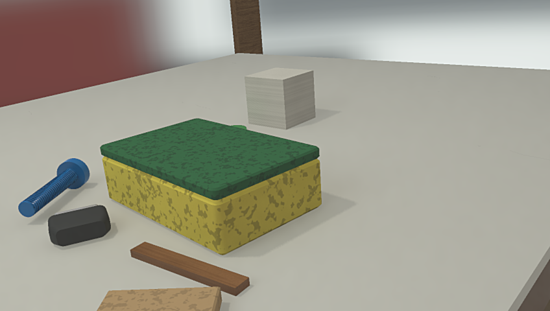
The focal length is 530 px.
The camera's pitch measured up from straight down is 71 degrees.
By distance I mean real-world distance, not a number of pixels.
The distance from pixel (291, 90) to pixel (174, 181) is 19.8 centimeters.
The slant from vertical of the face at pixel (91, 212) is 89 degrees.
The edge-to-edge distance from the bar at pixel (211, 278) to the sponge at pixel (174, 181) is 1.1 centimeters.
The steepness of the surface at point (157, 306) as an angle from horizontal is 0 degrees.
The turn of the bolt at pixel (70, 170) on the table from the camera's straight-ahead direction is 9 degrees.
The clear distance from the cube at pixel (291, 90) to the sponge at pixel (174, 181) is 9.4 centimeters.
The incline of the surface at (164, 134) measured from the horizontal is 0 degrees.
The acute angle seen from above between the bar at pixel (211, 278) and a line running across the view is 36 degrees.
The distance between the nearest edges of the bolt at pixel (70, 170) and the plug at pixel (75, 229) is 1.5 centimeters.
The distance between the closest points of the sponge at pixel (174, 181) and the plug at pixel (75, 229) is 1.5 centimeters.
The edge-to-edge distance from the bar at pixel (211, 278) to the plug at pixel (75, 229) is 2.7 centimeters.
